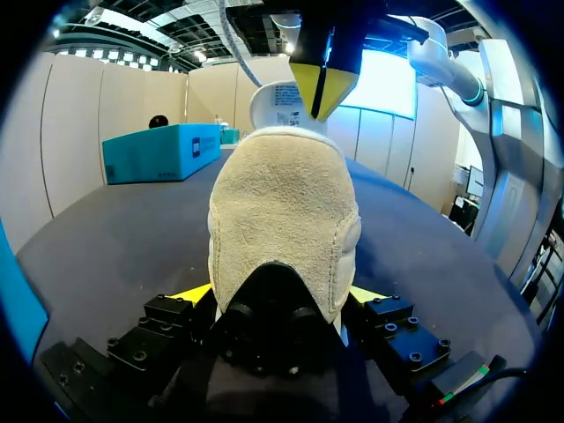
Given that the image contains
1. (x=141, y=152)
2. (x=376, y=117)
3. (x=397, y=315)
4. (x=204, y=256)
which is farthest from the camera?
(x=376, y=117)

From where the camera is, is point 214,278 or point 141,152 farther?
point 141,152

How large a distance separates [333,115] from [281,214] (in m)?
2.27

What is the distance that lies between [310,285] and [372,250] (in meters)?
0.17

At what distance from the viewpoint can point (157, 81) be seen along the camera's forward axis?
1.61 meters

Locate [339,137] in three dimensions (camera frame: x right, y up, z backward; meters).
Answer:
(0.706, 0.927, -1.999)

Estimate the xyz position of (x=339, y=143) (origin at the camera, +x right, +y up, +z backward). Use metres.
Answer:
(0.709, 0.868, -2.026)

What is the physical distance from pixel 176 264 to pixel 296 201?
0.501 feet

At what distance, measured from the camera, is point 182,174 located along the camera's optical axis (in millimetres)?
405

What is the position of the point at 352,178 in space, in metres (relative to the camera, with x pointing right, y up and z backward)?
(0.217, 0.113, -0.526)

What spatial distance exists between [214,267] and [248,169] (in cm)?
4.3

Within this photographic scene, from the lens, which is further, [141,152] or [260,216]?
[141,152]

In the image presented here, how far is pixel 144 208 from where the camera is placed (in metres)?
0.27

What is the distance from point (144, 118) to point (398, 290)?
279.8 centimetres

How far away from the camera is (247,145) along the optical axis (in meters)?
0.07

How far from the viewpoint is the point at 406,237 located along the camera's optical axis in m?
0.23

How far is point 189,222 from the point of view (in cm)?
23.6

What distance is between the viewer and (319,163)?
6.8 centimetres

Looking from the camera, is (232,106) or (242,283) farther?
(232,106)

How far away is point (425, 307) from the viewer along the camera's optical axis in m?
0.12

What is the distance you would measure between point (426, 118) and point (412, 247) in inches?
99.54

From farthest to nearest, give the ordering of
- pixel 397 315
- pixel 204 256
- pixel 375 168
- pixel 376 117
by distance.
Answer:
pixel 375 168
pixel 376 117
pixel 204 256
pixel 397 315

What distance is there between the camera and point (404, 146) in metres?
1.86
